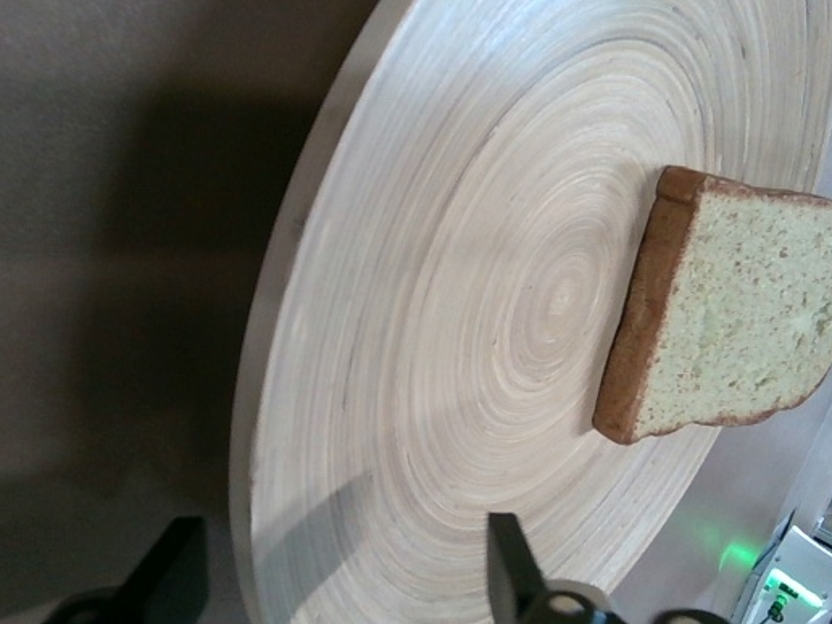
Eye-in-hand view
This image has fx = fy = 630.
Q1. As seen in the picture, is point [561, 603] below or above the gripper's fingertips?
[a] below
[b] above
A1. [a]

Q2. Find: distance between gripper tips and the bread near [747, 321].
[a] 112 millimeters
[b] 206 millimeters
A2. [b]

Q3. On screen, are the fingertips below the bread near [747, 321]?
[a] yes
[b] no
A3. [a]

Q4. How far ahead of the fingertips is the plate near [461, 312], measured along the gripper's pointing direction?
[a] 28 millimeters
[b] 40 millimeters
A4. [a]

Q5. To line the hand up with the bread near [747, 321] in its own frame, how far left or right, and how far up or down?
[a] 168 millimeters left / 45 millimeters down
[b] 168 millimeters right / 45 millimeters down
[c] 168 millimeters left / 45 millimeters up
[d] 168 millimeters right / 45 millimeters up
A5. [d]

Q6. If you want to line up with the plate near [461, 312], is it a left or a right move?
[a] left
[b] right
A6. [b]

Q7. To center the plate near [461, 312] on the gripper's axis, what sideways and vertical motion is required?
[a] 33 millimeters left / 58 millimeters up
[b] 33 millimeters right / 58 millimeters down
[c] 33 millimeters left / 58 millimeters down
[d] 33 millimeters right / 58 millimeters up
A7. [d]

